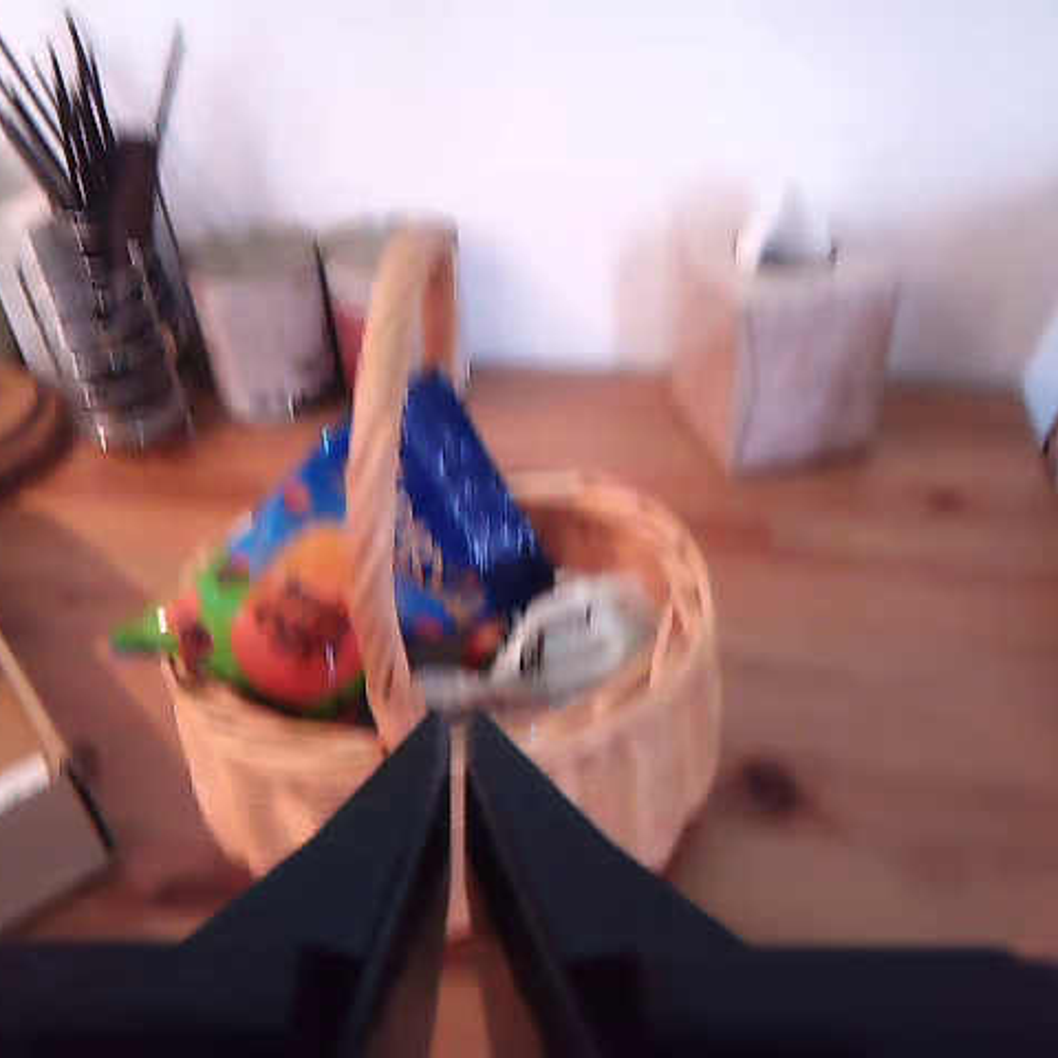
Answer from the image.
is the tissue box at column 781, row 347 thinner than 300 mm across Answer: yes
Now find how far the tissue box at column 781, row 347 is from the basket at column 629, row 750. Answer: approx. 345 mm
